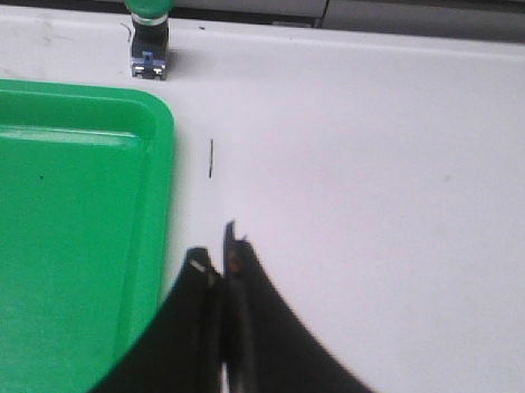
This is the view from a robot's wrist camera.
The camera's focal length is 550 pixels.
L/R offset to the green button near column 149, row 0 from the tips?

From here, 2.1 in to the left.

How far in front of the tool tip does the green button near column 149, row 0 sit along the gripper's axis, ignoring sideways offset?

13.3 in in the pointing direction.

